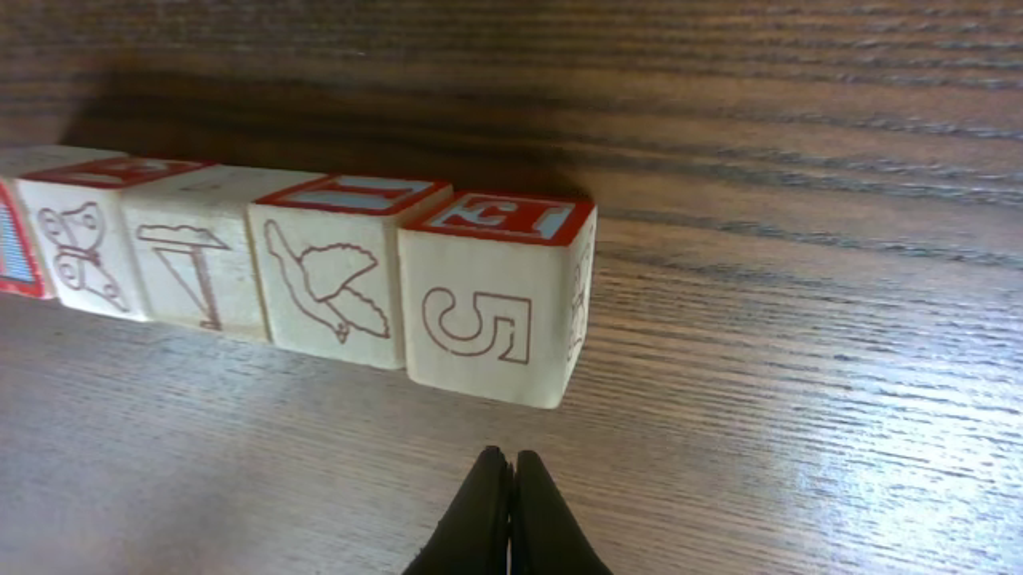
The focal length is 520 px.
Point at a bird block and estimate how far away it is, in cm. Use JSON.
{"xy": [328, 222], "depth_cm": 8.9}
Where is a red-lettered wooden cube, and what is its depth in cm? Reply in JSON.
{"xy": [72, 192], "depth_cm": 10.4}
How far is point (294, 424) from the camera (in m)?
0.158
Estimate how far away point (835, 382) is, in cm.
10.4
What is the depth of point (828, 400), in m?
0.106
